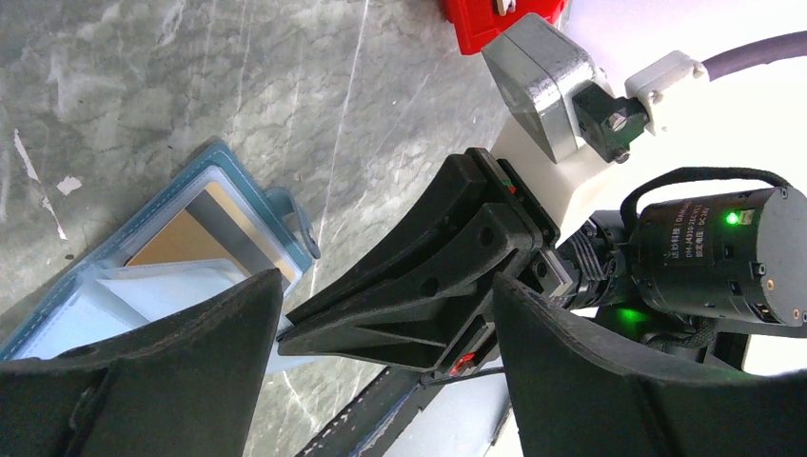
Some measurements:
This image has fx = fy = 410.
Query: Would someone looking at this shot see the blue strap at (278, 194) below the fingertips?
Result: No.
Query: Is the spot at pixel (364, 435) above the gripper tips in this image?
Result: No.
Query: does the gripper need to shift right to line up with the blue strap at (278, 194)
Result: No.
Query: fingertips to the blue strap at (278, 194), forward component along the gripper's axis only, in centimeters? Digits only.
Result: 8.5
